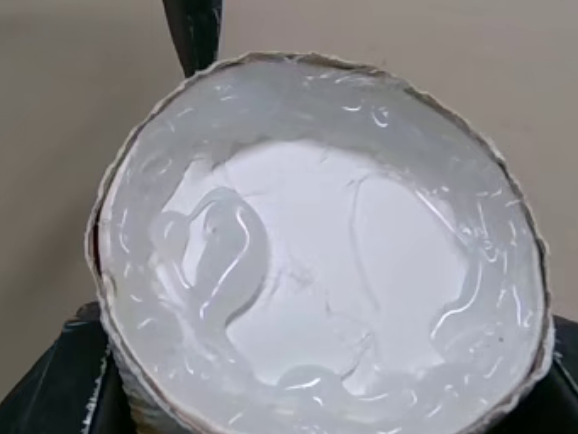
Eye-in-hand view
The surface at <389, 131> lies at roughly 9 cm from the camera.
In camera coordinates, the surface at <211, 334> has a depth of 7 cm.
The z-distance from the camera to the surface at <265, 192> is 8 cm.
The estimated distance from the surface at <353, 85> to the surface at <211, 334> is 4 cm.
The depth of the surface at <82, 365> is 7 cm.
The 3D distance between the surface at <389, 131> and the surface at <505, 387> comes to 4 cm.
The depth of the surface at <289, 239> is 8 cm.
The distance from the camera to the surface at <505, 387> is 7 cm.
